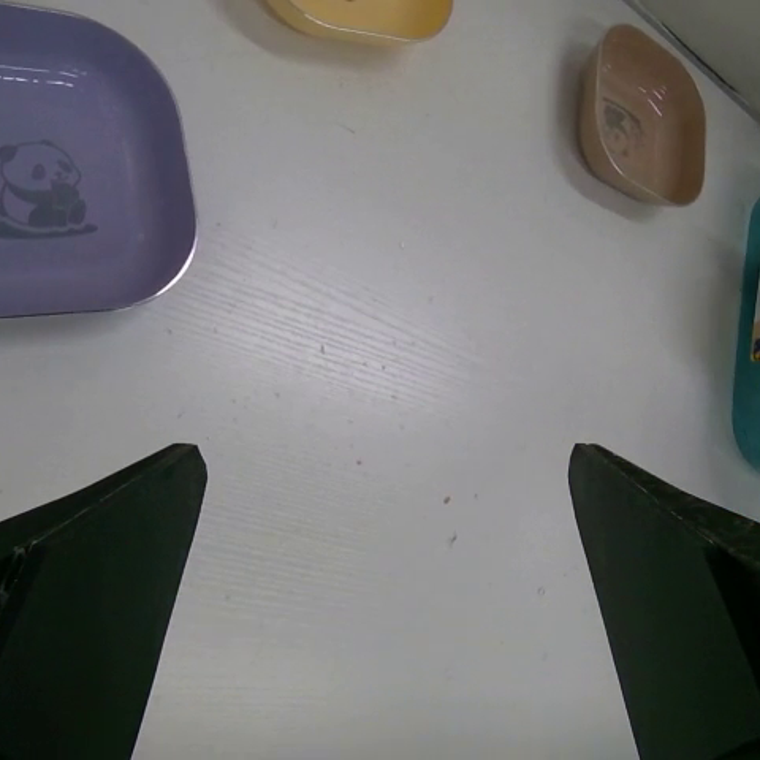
Say which of the lavender plate near (x=46, y=189) and the yellow plate near (x=377, y=22) is closer to the gripper's fingertips. The lavender plate
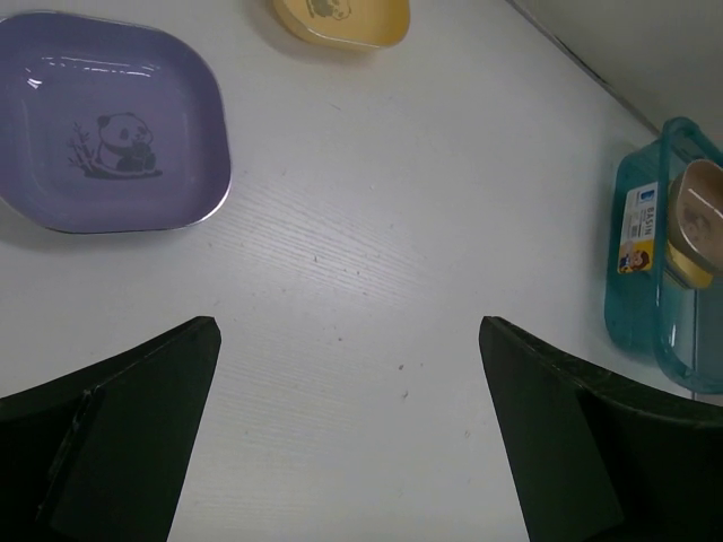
Say which of the yellow plate near (x=363, y=25) and the lavender plate near (x=114, y=141) is closer to the gripper's fingertips. The lavender plate
